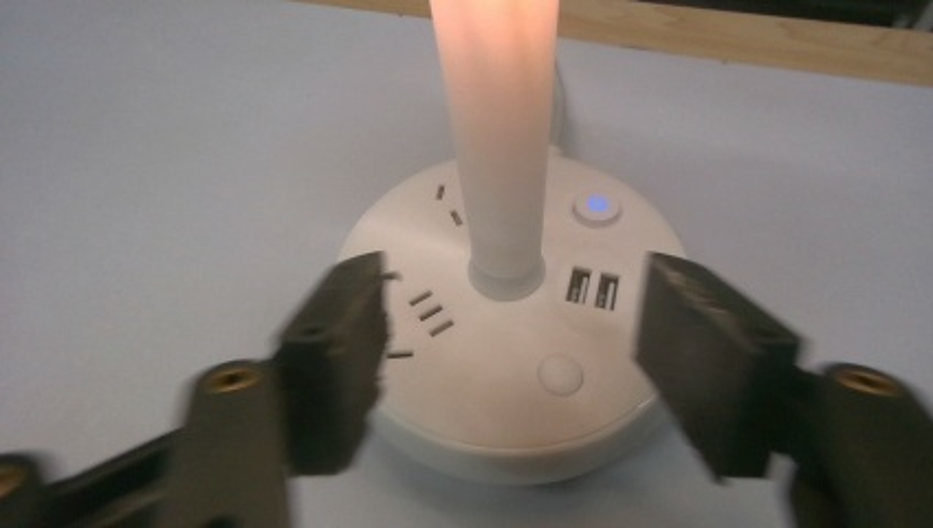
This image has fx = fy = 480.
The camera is 6.1 inches above the table.
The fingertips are 2.4 inches off the table.
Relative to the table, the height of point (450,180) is 1.2 inches.
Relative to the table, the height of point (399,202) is 1.2 inches.
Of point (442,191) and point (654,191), point (442,191) is higher.
